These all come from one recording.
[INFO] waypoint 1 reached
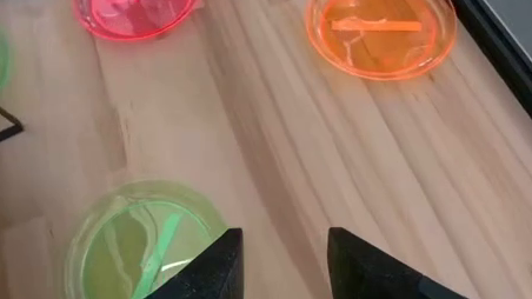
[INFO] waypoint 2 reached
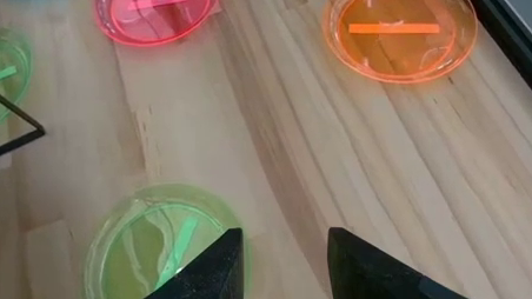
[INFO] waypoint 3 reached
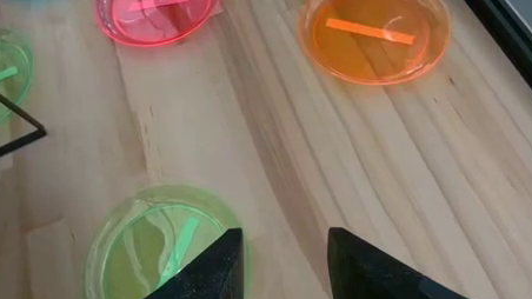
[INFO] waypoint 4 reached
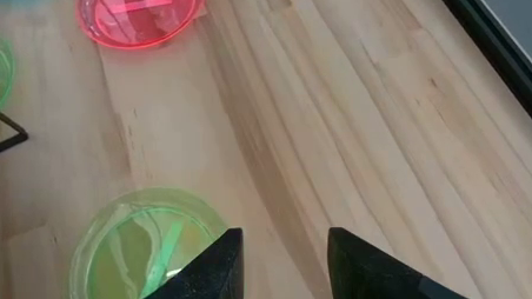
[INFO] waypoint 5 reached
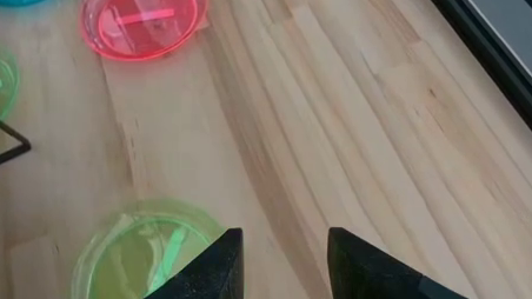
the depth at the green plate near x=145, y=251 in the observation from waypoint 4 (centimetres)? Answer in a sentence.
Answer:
The z-distance from the camera to the green plate near x=145, y=251 in the observation from waypoint 4 is 34.6 cm.
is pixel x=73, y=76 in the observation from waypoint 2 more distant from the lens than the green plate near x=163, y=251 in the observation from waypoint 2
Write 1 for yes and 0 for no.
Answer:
1
